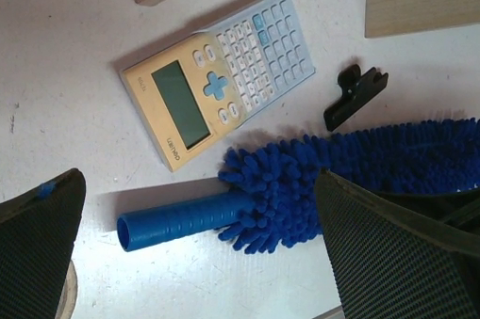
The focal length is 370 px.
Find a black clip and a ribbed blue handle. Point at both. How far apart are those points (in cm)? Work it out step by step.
Black clip: at (358, 88), depth ≈ 35.8 cm
Ribbed blue handle: at (144, 228), depth ≈ 23.4 cm
Difference in the image plane ≈ 21.4 cm
Depth difference = 35.8 − 23.4 = 12.4 cm
Straight-line distance = √(difference in the image plane² + depth difference²) = √(21.4² + 12.4²) = 24.7 cm
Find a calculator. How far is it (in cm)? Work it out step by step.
Location: (204, 86)
Edges: (202, 29), (249, 117)
Span in the image = √((249 − 202)² + (117 − 29)²) = 100 px
True span ≈ 7.6 cm
Depth = focal length × true span / span in the image = 370 × 7.6 / 100 = 28.1 cm
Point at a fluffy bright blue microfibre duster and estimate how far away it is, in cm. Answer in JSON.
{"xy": [430, 157], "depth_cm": 40.8}
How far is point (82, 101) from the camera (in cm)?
23.5
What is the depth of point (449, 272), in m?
0.070
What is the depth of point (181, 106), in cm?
25.7
